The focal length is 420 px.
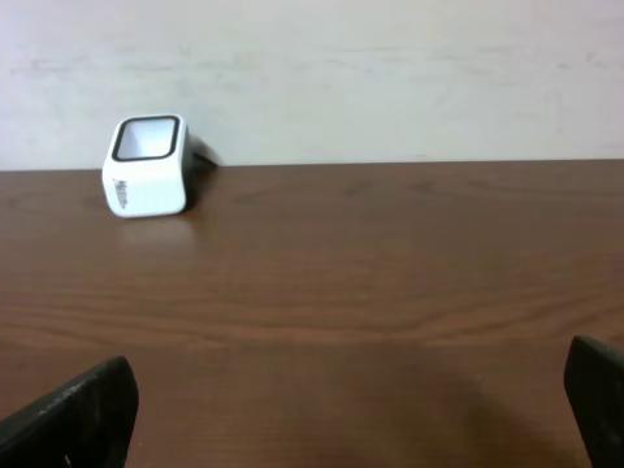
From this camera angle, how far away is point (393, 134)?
58.7 centimetres

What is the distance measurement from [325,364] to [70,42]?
1.734 ft

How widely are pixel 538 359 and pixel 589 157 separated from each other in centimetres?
42.8

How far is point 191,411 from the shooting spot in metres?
0.278

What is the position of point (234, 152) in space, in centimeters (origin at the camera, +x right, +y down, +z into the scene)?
(-11.0, -11.8, 62.0)

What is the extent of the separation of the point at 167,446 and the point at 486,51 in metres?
0.543

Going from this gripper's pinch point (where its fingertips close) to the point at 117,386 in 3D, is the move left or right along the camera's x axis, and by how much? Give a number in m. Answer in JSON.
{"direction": "left", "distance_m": 0.044}

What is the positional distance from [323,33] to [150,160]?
0.857 ft

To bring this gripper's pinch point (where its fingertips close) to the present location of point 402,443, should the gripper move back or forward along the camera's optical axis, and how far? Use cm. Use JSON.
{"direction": "forward", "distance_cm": 15.2}

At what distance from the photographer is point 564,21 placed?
0.495 meters

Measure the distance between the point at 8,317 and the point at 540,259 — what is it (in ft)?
1.560

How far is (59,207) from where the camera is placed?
543mm

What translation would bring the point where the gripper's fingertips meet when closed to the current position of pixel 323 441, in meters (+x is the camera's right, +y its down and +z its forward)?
(0.001, 0.090, 0.158)

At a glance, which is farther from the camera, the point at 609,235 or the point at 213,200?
the point at 213,200

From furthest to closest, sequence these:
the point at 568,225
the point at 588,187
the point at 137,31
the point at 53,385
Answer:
the point at 137,31 > the point at 588,187 > the point at 568,225 > the point at 53,385

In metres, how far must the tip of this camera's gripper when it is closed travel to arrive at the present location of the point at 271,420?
0.194

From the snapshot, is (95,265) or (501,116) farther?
(501,116)

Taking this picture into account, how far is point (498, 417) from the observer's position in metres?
0.255

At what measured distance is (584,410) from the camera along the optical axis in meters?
0.080

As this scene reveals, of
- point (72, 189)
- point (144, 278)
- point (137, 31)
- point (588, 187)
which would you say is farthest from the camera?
point (72, 189)

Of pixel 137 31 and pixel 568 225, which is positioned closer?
pixel 568 225

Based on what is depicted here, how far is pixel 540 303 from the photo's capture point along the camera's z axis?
33.8 cm

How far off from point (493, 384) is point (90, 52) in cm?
59.9

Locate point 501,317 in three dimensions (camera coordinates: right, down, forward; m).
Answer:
(0.152, 0.067, 0.328)

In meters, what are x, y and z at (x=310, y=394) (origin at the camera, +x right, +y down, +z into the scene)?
(-0.001, 0.107, 0.282)

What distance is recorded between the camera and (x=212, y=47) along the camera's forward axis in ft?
1.787

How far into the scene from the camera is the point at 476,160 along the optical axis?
597 millimetres
